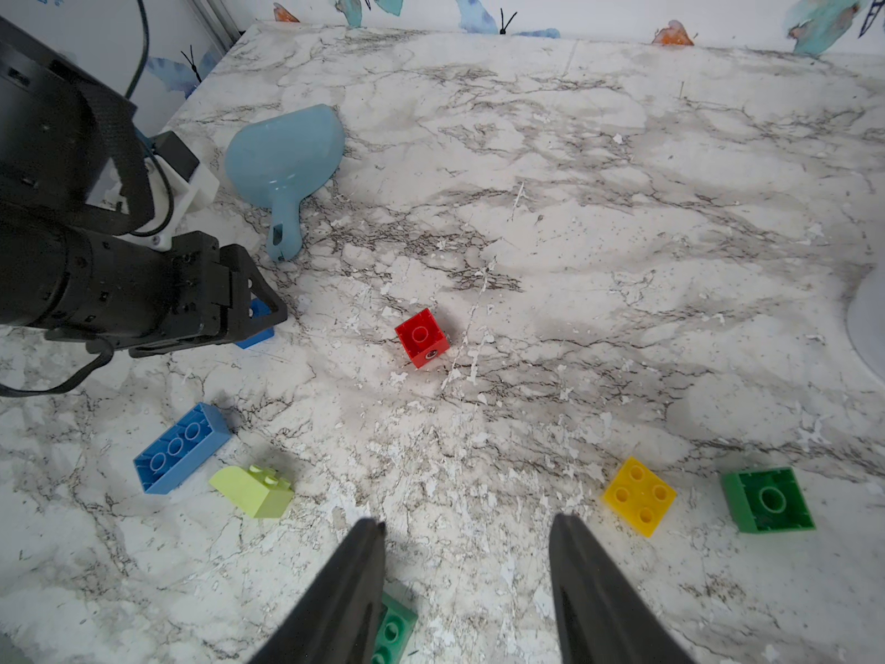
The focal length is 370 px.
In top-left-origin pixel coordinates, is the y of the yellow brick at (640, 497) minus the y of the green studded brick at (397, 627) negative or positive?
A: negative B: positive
A
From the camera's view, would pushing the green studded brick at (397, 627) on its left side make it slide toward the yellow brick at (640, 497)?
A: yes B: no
A
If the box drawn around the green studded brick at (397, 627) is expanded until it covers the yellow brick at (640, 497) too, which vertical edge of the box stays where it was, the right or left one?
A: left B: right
A
